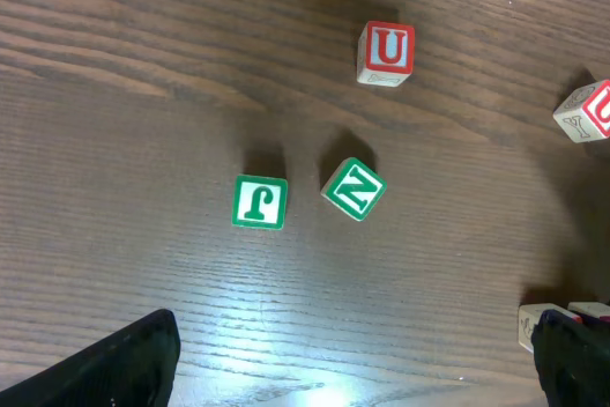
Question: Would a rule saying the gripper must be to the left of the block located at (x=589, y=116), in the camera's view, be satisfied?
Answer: yes

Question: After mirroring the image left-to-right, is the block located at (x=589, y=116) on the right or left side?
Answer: left

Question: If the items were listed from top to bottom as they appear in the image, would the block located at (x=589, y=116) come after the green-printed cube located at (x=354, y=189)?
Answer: no

